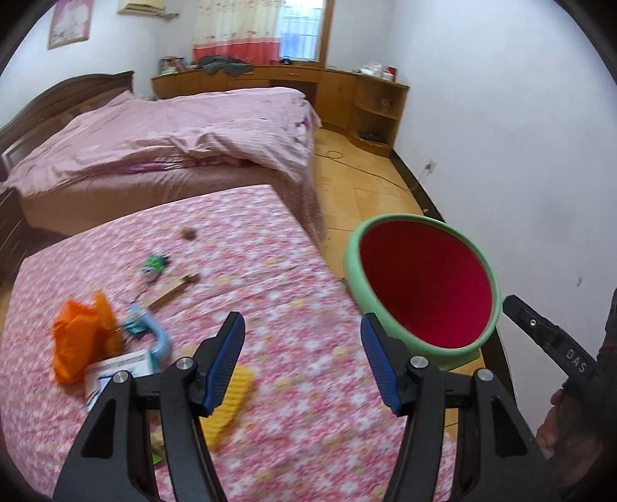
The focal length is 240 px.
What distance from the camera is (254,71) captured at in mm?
2171

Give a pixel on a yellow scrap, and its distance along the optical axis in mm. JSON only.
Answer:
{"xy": [231, 406], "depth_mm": 158}

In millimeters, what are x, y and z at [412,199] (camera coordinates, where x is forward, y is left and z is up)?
(1634, -807, 426)

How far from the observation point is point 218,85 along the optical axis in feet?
7.384

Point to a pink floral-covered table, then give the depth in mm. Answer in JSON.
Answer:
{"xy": [293, 278], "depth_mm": 265}

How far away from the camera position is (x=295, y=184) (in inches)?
27.24

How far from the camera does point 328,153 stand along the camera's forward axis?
6.743 feet

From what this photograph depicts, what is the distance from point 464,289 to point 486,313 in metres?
0.084

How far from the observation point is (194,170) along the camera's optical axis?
67.2cm

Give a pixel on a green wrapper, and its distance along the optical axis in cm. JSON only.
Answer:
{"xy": [154, 265], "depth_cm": 24.3}

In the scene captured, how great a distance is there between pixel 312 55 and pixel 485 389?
3619mm

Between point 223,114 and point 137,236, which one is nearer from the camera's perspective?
point 137,236

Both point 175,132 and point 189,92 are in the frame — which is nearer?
point 175,132

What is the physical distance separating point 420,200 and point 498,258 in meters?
0.855

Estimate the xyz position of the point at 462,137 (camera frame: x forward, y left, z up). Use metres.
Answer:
(1.030, -0.910, 0.683)

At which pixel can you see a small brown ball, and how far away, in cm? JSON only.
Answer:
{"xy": [188, 234], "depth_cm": 29.5}

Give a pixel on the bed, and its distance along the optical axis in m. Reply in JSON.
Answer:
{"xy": [162, 139], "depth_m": 0.660}

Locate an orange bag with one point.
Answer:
(83, 340)

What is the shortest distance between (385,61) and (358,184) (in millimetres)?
2063

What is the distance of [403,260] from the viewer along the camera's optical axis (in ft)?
1.327

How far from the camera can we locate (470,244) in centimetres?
32.1

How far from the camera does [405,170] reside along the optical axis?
5.983ft

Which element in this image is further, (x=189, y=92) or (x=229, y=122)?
(x=189, y=92)
